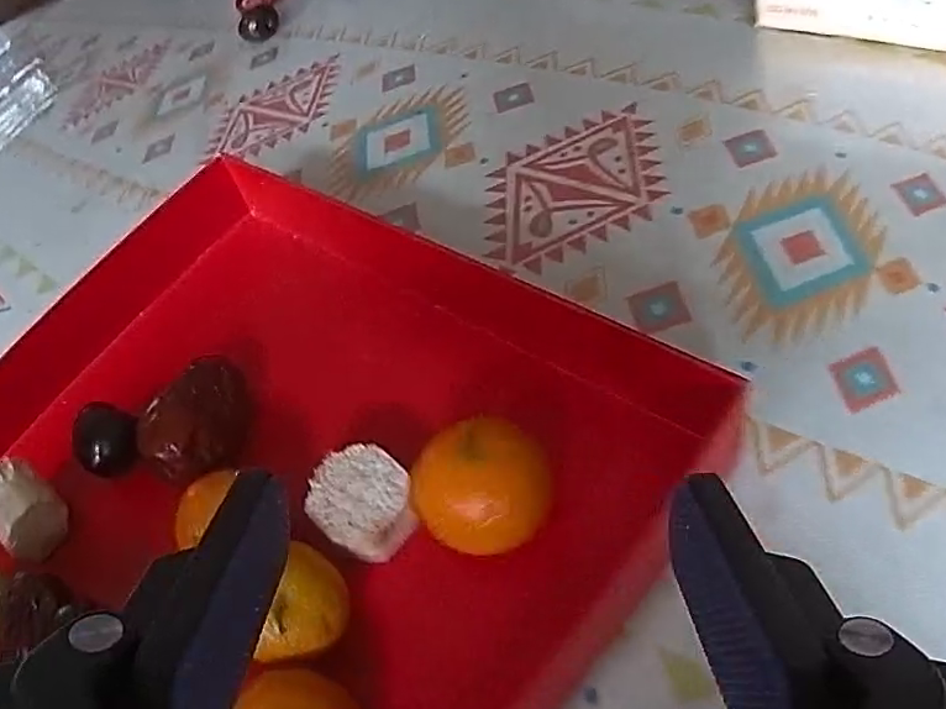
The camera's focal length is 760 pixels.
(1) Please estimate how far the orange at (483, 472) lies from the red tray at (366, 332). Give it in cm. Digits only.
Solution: 9.5
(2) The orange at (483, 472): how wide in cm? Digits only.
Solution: 3.6
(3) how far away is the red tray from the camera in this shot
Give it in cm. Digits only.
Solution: 26.5
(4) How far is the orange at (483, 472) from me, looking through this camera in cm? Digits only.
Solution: 18.4
